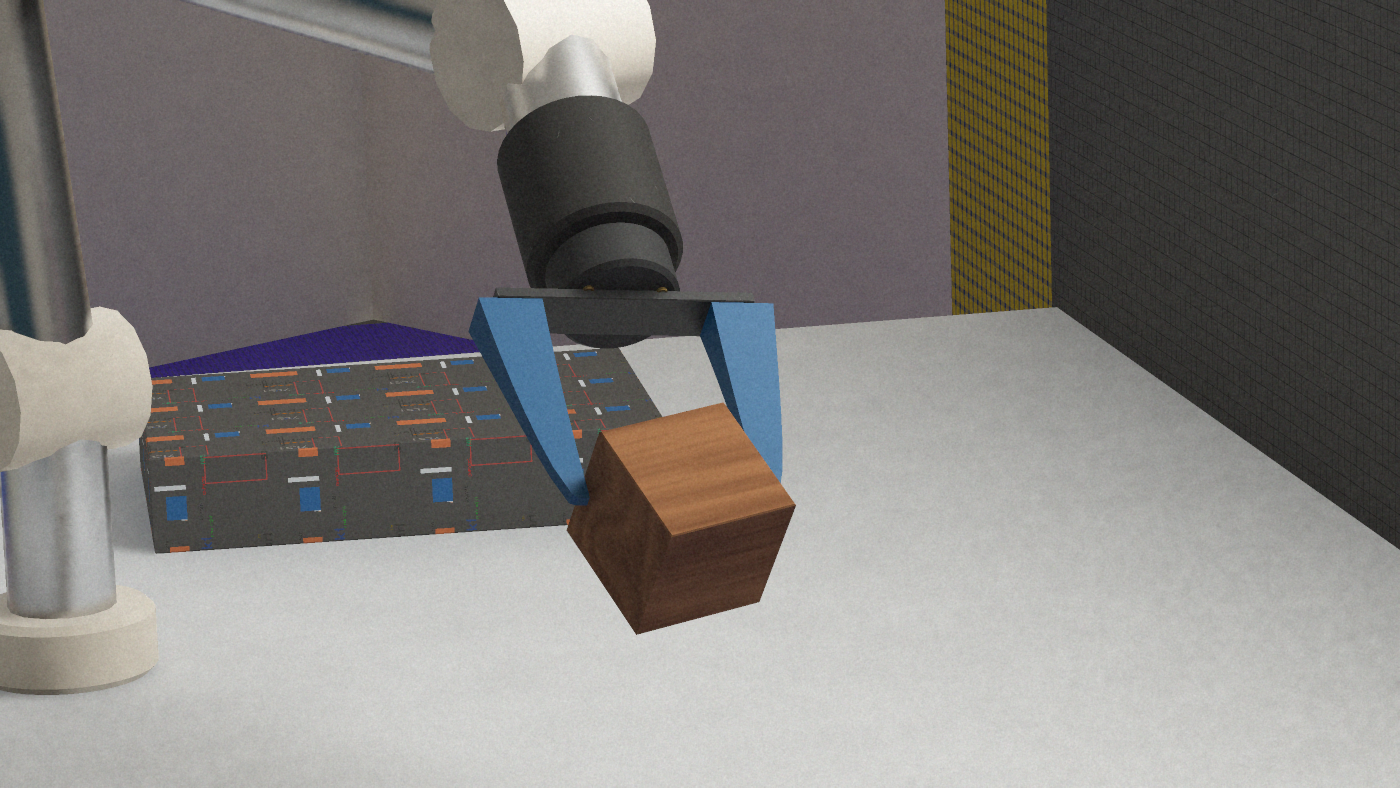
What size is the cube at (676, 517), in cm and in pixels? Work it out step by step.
Real size: about 9.6 cm
Endpoints: (576, 544), (784, 489)
Size in the image = sqrt((784 - 576)^2 + (544 - 489)^2) = 215 px
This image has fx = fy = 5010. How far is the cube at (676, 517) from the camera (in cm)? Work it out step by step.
Depth = focal length * real size / size in the image = 5010 * 9.6 / 215 = 223.7 cm
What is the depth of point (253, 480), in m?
2.767
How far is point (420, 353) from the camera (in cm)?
742.8
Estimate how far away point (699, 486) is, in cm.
209.5
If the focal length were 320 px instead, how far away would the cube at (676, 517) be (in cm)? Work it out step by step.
Depth = focal length * real size / size in the image = 320 * 9.6 / 215 = 14.3 cm
